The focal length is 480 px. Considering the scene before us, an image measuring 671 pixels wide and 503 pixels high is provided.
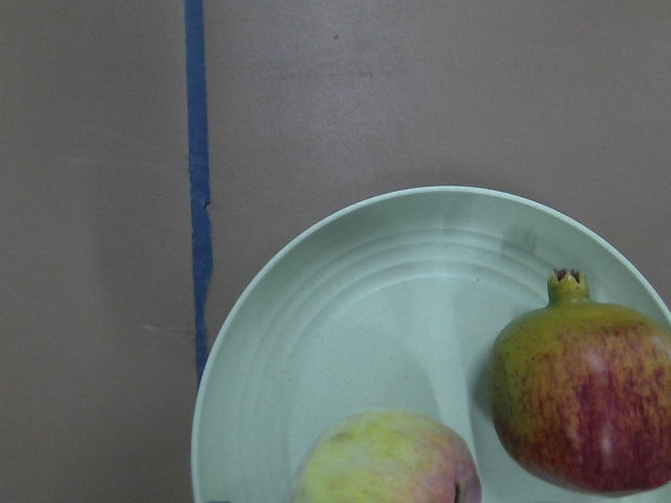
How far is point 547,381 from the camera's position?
17.7 centimetres

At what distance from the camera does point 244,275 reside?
245mm

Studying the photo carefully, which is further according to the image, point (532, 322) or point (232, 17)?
point (232, 17)

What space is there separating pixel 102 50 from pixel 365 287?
0.189 meters

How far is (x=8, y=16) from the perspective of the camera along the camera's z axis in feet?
0.850

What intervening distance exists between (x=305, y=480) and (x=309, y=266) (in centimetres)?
9.2

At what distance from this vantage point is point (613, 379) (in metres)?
0.168

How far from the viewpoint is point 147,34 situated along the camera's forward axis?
0.857 feet

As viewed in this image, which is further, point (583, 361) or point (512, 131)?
point (512, 131)

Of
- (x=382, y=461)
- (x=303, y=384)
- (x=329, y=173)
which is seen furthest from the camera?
(x=329, y=173)

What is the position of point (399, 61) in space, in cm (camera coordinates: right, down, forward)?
(3.5, -10.3, 26.6)

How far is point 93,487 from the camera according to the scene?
22.8cm

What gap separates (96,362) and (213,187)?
103 mm

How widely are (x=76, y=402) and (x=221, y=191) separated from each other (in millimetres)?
124

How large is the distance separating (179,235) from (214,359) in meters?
0.072

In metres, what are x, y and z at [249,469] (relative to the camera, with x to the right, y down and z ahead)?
(-0.040, 0.100, 0.220)

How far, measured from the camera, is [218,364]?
0.692 ft

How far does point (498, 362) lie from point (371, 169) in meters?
0.115

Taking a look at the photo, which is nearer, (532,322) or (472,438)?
(532,322)

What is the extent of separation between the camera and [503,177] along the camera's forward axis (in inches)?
10.19

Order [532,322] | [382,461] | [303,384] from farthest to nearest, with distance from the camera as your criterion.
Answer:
[303,384] > [532,322] > [382,461]

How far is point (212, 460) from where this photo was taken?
20.9cm

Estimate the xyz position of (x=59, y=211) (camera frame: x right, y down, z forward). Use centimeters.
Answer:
(-14.1, -2.0, 24.5)
